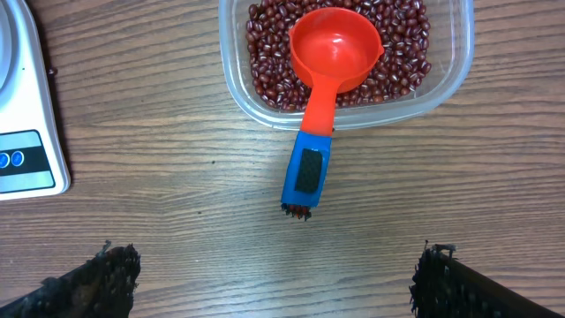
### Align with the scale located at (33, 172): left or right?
left

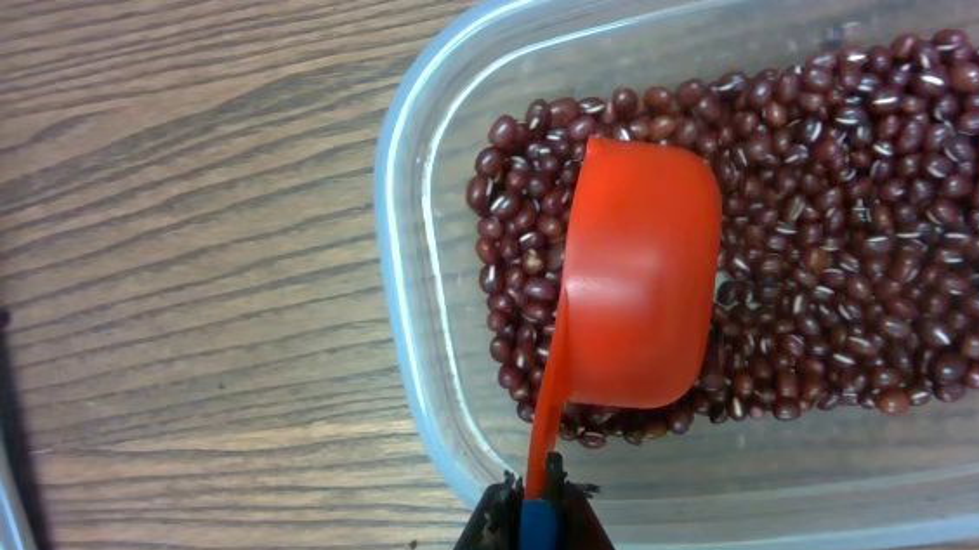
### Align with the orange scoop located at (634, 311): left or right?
right

